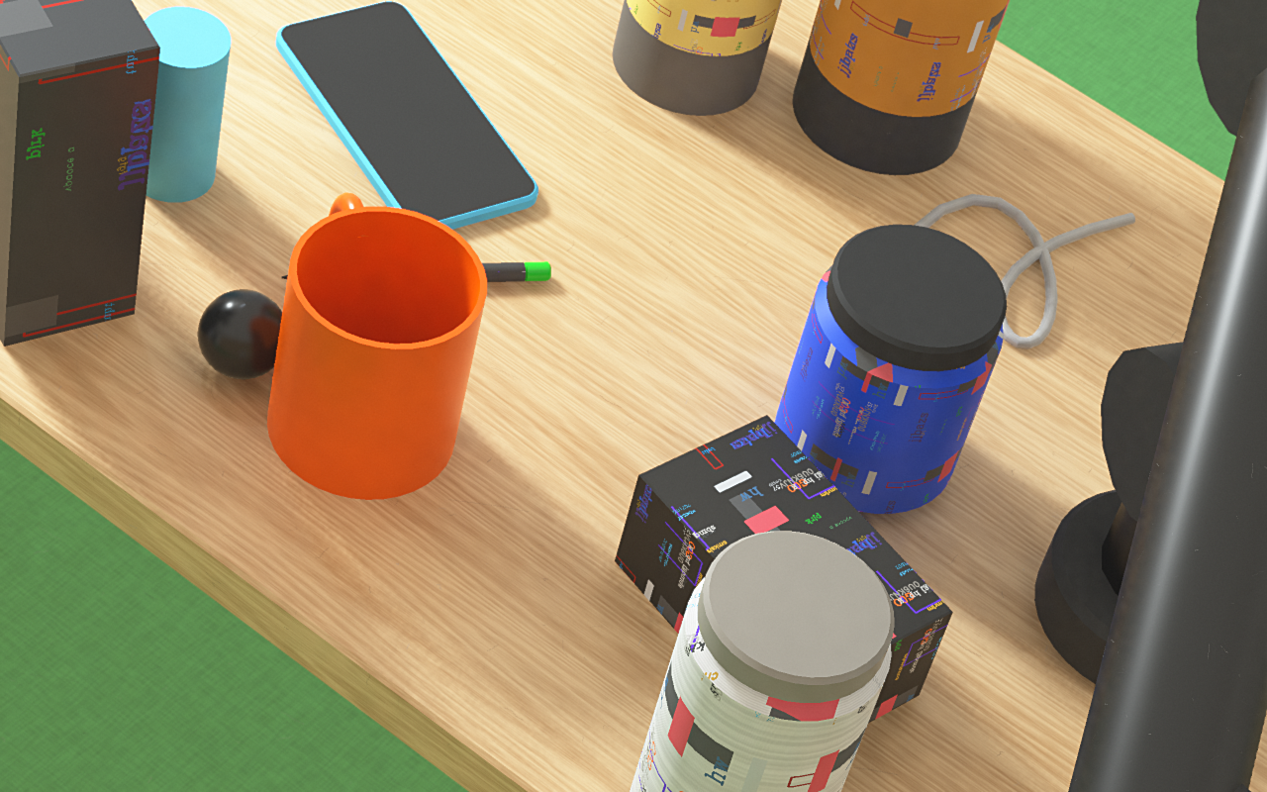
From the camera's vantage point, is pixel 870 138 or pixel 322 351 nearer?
pixel 322 351

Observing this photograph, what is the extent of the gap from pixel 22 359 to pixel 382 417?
17.4 centimetres

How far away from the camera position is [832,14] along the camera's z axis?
154.4 centimetres

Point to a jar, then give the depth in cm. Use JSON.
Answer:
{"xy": [894, 364], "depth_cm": 135.7}

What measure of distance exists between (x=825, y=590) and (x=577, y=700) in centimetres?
17.1

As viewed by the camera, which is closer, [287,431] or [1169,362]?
[1169,362]

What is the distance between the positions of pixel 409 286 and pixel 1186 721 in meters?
0.460

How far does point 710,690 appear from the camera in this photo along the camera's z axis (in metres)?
1.186

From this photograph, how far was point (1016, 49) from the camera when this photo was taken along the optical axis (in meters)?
2.874

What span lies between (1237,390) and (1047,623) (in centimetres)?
29.0

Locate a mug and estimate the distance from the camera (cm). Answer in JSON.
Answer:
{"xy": [363, 388], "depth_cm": 132.9}

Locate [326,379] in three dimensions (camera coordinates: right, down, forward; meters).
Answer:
(-0.129, -0.007, 1.332)

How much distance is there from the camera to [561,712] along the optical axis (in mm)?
1322

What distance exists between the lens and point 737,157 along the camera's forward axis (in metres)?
1.573

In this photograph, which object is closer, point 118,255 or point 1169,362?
point 1169,362

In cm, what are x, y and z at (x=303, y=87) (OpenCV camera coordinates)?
(-16.1, -15.0, 154.9)

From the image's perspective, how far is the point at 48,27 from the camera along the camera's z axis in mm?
1307

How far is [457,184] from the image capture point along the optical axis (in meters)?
1.511

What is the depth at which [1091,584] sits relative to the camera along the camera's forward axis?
137.6cm
